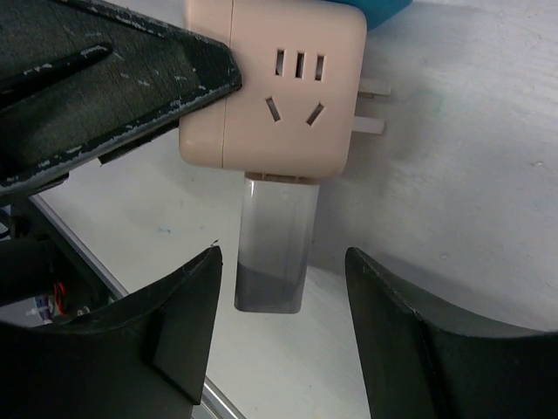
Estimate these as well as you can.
range to the plug from gripper tips (inches): 2
